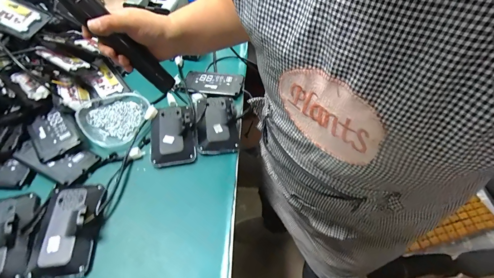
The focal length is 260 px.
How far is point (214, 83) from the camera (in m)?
0.697
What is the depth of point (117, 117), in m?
0.585
